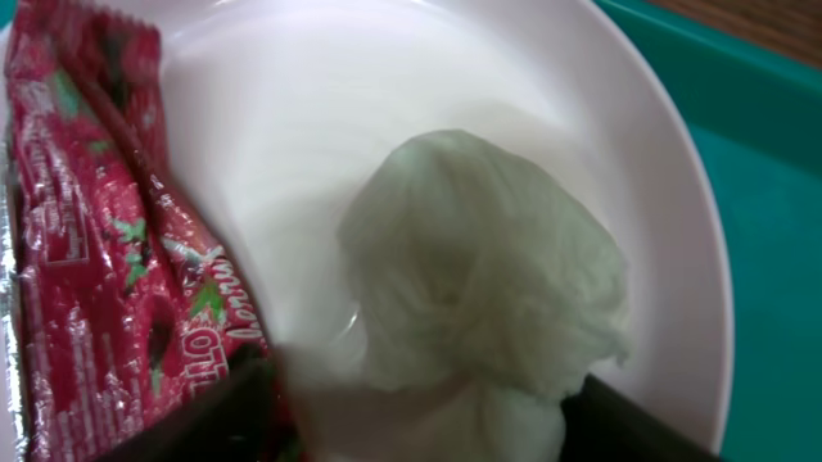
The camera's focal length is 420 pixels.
<question>Looking at this frame, how far are the fingertips from the plate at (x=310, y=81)? Round it.</question>
<answer>8 centimeters</answer>
